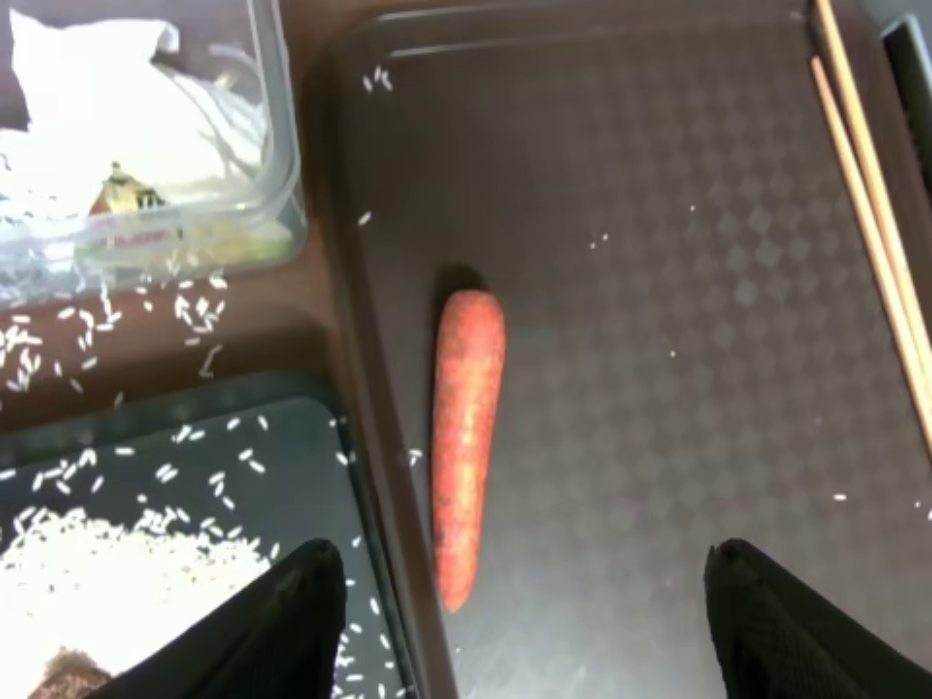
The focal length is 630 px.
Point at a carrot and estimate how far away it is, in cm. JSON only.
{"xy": [470, 329], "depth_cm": 26.1}
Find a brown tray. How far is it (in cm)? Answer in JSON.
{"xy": [587, 166], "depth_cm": 30.9}
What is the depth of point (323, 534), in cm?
26.8
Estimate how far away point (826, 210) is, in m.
0.328
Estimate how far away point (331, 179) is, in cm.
28.5
